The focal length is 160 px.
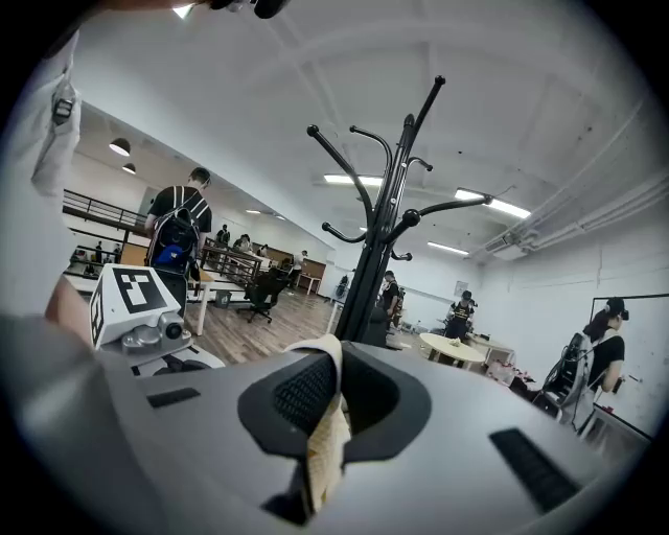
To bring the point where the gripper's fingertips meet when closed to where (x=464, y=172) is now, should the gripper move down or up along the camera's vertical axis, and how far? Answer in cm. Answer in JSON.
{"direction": "up", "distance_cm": 171.1}

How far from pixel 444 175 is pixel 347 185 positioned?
220.8 cm

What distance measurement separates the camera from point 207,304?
7.896 feet

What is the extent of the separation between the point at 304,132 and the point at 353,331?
3429 millimetres

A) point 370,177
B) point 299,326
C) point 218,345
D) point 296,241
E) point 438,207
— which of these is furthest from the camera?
point 296,241

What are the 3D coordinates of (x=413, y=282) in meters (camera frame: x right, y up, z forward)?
(2.476, -0.520, 5.080)

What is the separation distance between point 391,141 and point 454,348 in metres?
3.301

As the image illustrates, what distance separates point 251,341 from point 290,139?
367.2 centimetres

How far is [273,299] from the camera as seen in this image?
8.446ft

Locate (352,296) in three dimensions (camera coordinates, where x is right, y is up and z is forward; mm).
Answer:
(23, -52, 281)

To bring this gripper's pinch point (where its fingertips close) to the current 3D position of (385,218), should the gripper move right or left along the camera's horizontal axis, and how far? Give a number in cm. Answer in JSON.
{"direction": "right", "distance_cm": 9.0}

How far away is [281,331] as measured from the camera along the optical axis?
2556mm

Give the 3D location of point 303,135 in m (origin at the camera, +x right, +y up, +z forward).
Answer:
(-0.688, 2.502, 2.464)

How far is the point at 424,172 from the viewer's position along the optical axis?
8.370 ft

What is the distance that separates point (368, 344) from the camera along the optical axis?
144.7cm

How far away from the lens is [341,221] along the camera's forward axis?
18.999ft

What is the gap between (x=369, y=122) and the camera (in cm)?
197.6

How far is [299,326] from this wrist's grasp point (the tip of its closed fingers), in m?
3.218

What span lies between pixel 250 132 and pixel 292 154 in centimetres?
103.3

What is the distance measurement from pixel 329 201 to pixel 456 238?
412.6 cm

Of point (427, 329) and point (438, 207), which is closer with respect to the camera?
point (438, 207)

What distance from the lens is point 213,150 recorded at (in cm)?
187.2

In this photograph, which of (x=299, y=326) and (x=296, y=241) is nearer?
(x=299, y=326)

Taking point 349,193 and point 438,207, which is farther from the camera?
point 349,193

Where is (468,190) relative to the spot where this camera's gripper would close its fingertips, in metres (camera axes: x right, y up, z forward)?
(1.770, 1.104, 1.594)

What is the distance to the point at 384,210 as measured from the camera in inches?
11.05

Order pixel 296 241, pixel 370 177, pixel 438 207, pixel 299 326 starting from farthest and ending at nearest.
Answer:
pixel 296 241, pixel 299 326, pixel 370 177, pixel 438 207
